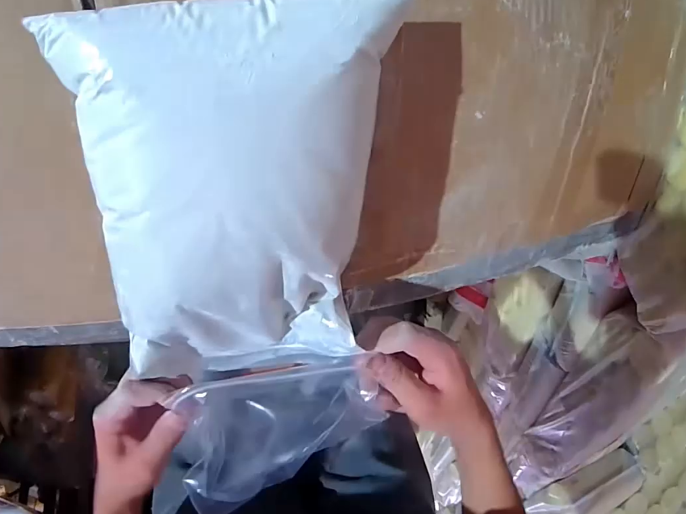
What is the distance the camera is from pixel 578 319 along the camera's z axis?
0.678 metres

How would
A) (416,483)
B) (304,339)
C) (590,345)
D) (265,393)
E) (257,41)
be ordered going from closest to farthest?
1. (257,41)
2. (304,339)
3. (265,393)
4. (416,483)
5. (590,345)

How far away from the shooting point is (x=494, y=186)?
0.286m

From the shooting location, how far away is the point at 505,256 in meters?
0.350

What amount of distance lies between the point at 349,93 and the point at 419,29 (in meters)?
0.083

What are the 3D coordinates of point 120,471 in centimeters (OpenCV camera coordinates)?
(-15.3, 16.4, 23.5)

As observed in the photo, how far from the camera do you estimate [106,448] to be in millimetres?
234

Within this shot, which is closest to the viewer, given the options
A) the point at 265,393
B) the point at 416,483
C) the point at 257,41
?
the point at 257,41

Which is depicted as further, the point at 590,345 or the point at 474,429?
the point at 590,345

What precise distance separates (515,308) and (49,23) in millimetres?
971

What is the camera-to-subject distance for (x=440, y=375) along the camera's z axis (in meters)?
0.280

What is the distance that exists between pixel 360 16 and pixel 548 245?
1.041ft

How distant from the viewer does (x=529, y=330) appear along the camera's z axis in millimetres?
882

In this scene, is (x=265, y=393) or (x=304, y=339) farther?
(x=265, y=393)

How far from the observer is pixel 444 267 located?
0.326m

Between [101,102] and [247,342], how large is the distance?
0.184 meters

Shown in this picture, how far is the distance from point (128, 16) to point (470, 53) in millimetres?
184

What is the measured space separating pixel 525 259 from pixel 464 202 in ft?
0.423

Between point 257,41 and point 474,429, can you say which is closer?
point 257,41

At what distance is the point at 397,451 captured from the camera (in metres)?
0.482

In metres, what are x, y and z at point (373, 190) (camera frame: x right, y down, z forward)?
(0.020, -0.041, 0.254)

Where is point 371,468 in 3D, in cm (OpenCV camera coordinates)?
(4.4, 25.3, 43.9)

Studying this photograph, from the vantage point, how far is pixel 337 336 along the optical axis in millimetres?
244
